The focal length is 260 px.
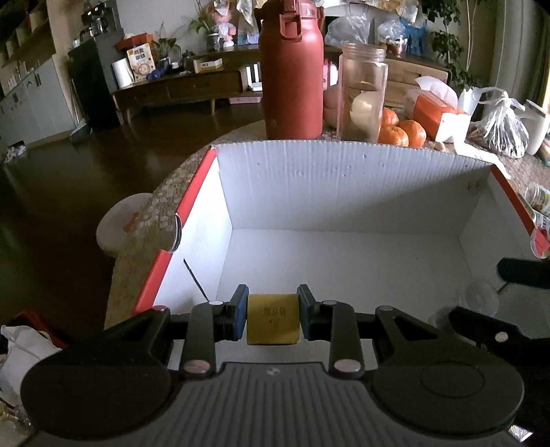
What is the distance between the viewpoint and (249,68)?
1.49 metres

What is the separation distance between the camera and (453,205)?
0.728 ft

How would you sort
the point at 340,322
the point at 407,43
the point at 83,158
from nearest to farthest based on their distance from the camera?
the point at 340,322 < the point at 407,43 < the point at 83,158

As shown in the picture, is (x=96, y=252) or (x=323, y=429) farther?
(x=96, y=252)

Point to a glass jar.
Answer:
(363, 93)

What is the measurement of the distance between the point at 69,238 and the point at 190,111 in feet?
4.35

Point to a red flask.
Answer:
(292, 79)

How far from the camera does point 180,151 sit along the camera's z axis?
4.725 feet

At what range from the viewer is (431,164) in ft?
0.65

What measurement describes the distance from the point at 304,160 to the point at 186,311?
0.506ft

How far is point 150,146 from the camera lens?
1535 millimetres

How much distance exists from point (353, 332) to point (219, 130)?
1.67 metres

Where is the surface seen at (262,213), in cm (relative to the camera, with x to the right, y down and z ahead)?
(-1.0, -1.6, 26.6)

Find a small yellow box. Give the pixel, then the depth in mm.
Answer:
[273,318], 126 mm

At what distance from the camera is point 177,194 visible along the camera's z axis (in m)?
0.34

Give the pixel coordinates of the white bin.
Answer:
(344, 193)

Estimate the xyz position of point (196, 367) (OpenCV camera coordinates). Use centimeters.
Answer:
(-2.0, 3.6, 5.9)

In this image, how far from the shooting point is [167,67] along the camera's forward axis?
161.6 centimetres

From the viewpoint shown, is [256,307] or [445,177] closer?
[256,307]

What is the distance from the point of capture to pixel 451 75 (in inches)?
43.06

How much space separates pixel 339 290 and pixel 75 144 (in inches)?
108.16
